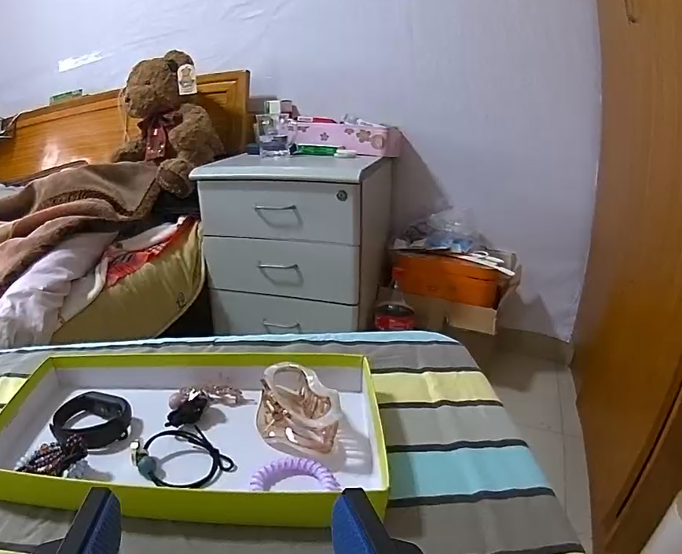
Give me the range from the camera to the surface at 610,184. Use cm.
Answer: approx. 111.4 centimeters
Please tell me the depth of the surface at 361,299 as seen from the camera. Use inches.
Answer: approx. 44.8 inches
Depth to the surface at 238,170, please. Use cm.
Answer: approx. 107.8 centimeters
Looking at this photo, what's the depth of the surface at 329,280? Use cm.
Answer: approx. 111.0 centimeters
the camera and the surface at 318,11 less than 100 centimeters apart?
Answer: no
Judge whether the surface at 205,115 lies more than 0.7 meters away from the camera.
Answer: yes
